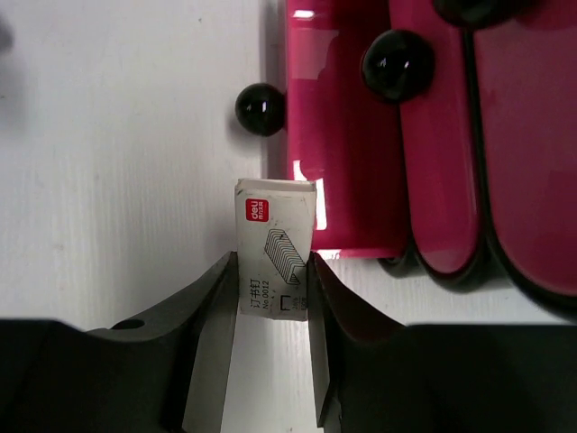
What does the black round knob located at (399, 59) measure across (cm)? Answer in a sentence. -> The true width of the black round knob located at (399, 59) is 2.9 cm.
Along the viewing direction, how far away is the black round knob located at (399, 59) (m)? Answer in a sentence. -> Measured from the camera, the black round knob located at (399, 59) is 0.142 m away.
